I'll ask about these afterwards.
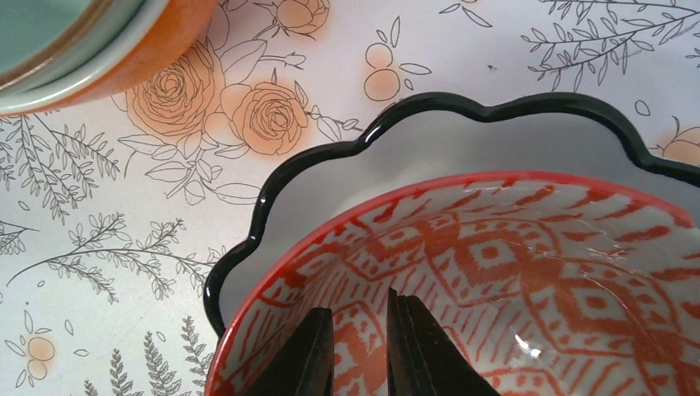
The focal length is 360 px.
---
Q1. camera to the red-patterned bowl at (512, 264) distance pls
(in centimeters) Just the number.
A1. 10.9

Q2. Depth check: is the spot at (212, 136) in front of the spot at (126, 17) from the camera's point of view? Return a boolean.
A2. false

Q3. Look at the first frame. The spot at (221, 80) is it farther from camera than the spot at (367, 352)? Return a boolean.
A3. true

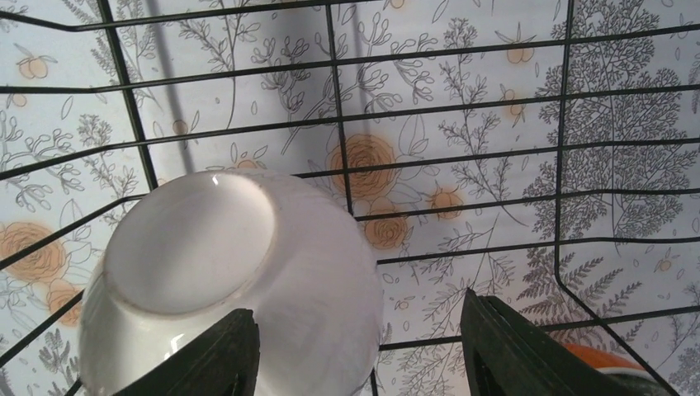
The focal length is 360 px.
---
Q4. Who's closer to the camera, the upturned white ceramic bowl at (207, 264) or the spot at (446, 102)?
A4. upturned white ceramic bowl at (207, 264)

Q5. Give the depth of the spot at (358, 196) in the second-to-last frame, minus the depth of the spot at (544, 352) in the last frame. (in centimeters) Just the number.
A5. 3.0

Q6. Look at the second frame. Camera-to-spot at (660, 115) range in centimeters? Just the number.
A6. 20.7

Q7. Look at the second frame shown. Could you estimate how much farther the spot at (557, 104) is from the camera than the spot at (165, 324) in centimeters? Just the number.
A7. 10.9

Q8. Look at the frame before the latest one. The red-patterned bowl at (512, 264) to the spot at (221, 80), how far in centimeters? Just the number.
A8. 11.9

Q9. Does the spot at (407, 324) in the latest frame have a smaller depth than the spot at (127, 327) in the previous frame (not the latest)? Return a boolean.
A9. false

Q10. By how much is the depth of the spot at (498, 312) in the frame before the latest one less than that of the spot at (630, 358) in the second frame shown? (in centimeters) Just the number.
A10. 14.5

